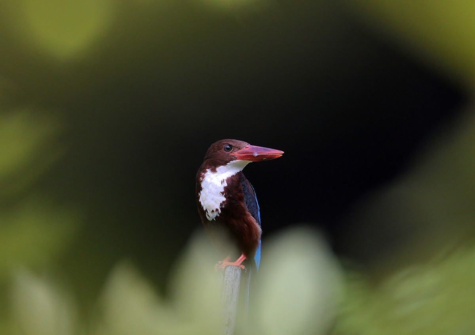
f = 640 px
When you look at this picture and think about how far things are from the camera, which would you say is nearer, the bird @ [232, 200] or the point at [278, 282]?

The point at [278, 282]

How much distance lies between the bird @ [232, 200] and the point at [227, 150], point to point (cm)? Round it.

Around 6 centimetres

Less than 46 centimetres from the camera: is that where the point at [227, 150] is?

No

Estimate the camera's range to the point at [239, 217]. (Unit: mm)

Around 764 millimetres

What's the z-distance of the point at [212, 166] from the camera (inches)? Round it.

Around 31 inches

